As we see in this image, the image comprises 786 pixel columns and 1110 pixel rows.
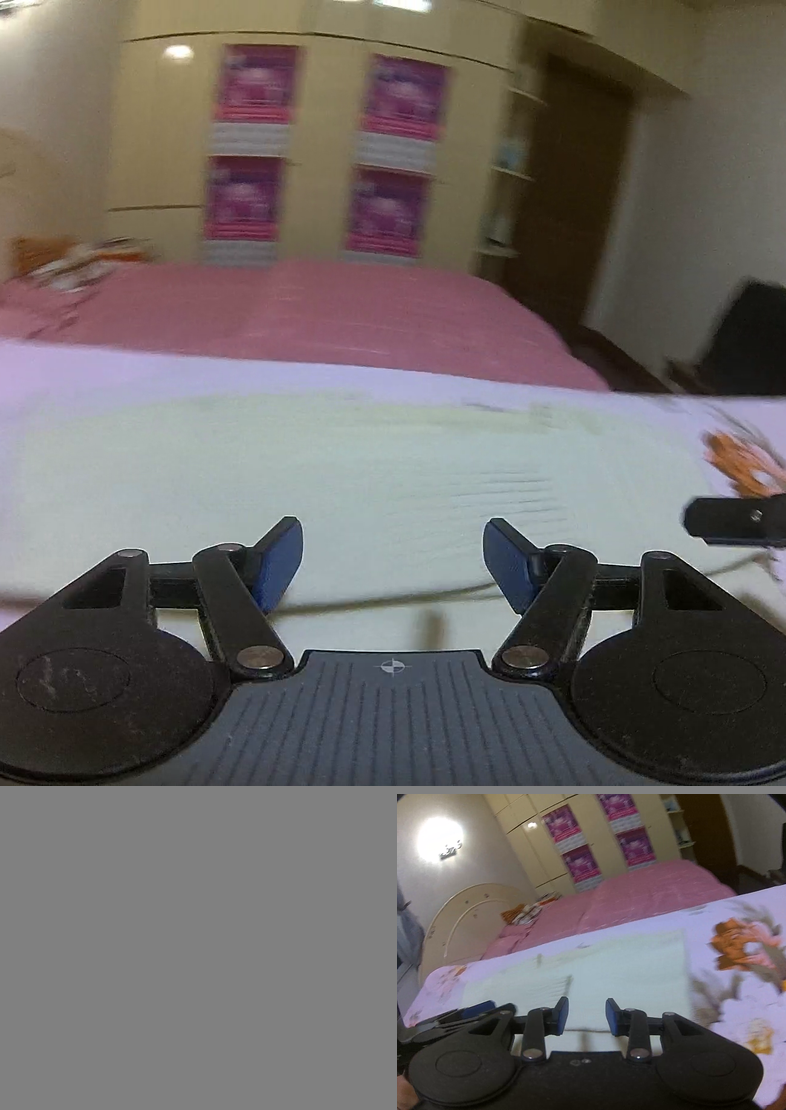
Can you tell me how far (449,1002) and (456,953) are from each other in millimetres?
1004

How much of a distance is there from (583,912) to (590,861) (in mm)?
1188

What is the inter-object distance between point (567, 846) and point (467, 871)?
49.55 inches

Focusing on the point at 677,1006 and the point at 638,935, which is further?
the point at 638,935

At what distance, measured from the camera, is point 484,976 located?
1.432 ft

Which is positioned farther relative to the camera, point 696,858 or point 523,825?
point 696,858

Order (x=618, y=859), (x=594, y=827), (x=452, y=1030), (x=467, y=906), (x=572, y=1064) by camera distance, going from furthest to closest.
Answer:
(x=618, y=859) > (x=594, y=827) > (x=467, y=906) > (x=452, y=1030) > (x=572, y=1064)

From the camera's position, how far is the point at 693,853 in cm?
206.9

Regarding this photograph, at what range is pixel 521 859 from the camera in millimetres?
2145

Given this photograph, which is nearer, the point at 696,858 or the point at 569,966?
the point at 569,966

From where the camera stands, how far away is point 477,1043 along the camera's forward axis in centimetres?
5.5

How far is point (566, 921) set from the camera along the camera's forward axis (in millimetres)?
1320

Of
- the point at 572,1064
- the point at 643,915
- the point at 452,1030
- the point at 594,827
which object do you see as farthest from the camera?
the point at 594,827

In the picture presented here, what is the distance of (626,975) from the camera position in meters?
0.236

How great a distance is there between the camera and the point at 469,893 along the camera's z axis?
1.361 meters

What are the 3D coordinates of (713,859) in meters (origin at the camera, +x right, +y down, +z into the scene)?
(1.971, -1.597, 2.022)

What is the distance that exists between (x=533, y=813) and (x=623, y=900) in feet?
6.098

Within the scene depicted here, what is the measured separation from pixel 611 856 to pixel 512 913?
4.529 feet

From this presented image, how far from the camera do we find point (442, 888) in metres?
1.110

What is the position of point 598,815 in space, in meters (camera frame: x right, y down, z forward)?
(0.117, -1.720, 1.662)

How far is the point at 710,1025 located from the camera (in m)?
0.141

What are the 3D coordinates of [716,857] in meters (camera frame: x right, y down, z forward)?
(2.016, -1.629, 1.994)
